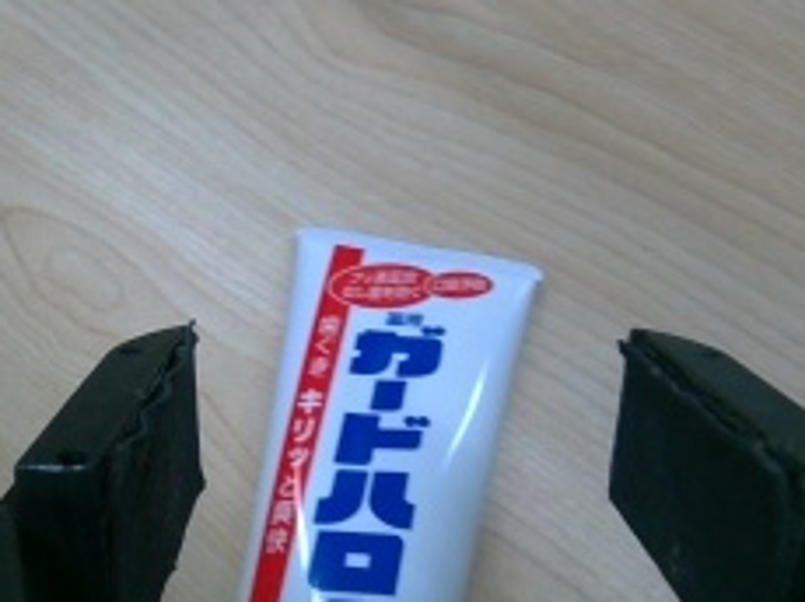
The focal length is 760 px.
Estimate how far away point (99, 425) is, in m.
0.074
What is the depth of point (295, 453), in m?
0.161
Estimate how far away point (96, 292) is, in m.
0.203
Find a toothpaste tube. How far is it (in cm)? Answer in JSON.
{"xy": [407, 313], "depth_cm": 17.9}
